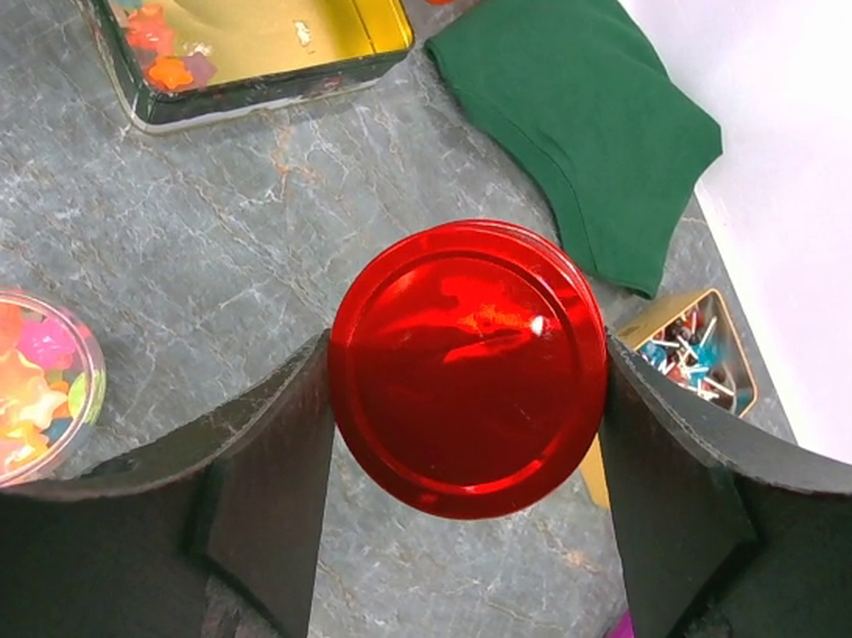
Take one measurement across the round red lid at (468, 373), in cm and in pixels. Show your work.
Actual size ≈ 6.3 cm
Opposite edges: (468, 220), (468, 518)
Size in pixels = 518 - 220 = 298 px
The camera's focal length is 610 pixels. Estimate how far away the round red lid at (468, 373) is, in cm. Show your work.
Depth = focal length * actual size / size in pixels = 610 * 6.3 / 298 = 12.9 cm
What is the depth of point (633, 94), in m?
0.558
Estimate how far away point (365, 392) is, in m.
0.131
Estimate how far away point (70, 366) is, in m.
0.252
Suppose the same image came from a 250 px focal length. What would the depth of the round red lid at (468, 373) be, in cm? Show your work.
Depth = focal length * actual size / size in pixels = 250 * 6.3 / 298 = 5.3 cm
